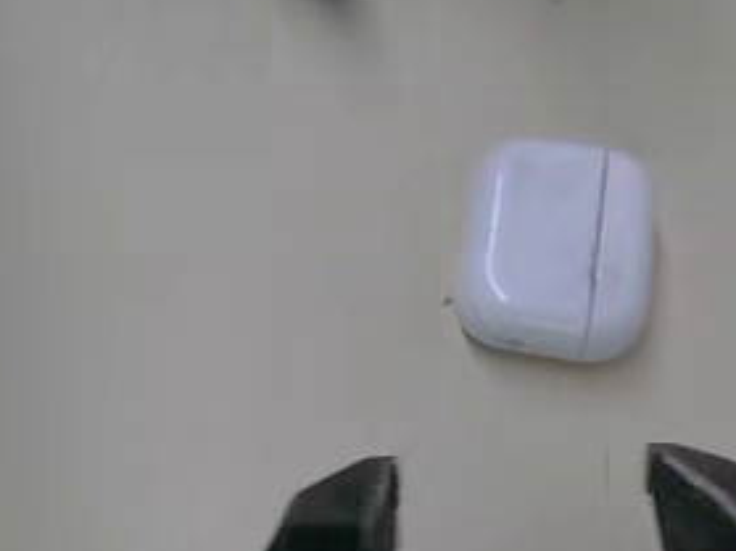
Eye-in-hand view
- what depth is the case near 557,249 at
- 23.3 cm
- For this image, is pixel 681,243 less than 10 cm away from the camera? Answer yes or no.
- no
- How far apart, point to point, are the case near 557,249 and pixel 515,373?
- 3.0 cm
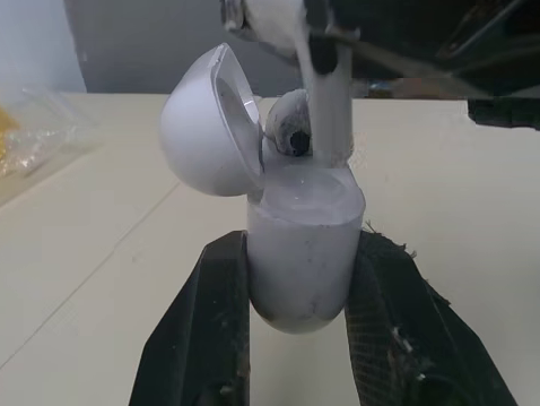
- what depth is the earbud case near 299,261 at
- 7.6 cm
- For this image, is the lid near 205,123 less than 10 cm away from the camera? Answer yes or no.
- yes
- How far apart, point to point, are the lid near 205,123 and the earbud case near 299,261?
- 2.8 cm
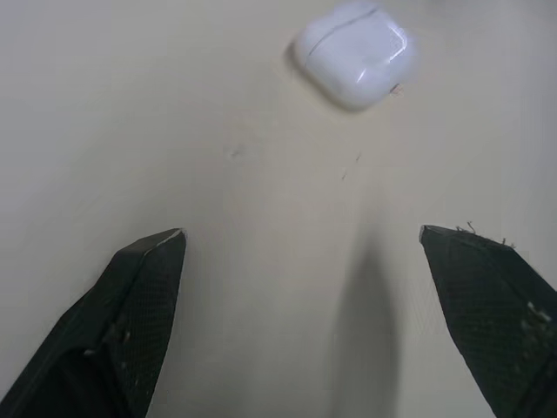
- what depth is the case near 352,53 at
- 15.1 cm
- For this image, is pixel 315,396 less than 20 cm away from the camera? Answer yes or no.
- yes
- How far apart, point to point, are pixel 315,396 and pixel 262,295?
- 3.3 cm
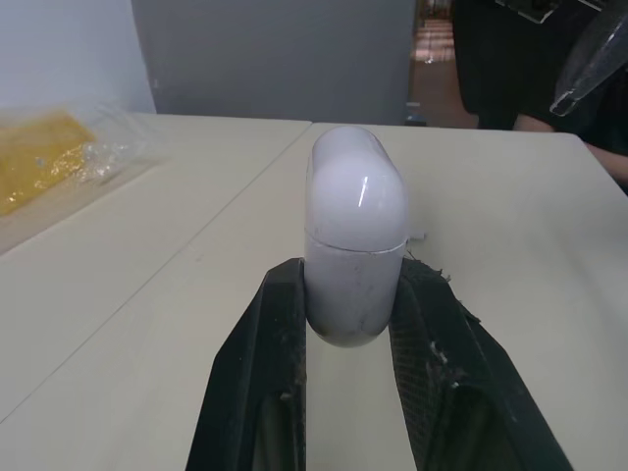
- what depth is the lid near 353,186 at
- 7.1 cm
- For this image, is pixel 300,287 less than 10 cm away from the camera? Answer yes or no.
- yes
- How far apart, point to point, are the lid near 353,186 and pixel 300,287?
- 2.2 cm
